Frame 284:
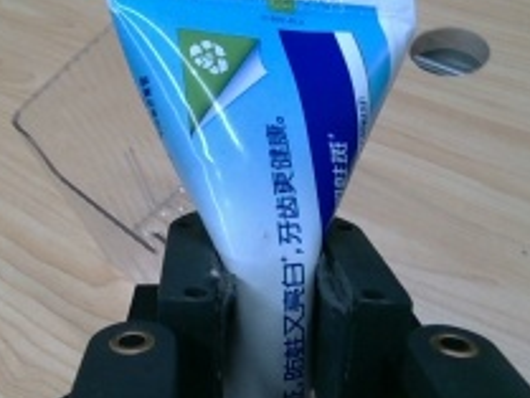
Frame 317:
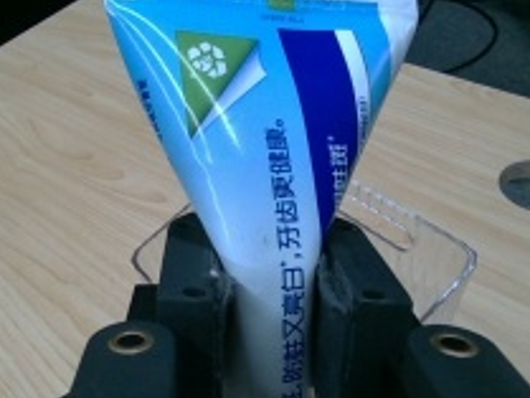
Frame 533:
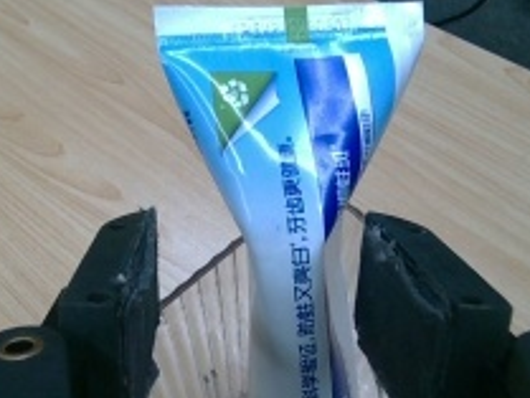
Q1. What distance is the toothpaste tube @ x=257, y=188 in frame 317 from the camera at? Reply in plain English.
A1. Its depth is about 8.7 cm.

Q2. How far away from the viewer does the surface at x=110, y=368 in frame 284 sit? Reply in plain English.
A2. Roughly 6.4 cm.

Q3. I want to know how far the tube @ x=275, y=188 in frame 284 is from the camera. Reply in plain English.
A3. It's 8.8 cm away.

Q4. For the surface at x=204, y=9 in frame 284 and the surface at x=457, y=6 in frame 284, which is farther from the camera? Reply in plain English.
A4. I think the surface at x=457, y=6 in frame 284.

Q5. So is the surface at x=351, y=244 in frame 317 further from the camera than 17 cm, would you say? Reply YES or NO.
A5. NO

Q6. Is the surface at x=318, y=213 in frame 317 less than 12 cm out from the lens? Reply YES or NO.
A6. YES

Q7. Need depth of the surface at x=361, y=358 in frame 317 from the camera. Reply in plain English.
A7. It's roughly 7.7 cm from the lens.

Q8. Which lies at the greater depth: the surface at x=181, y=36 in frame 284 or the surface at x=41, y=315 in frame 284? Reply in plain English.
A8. Looks like the surface at x=41, y=315 in frame 284.

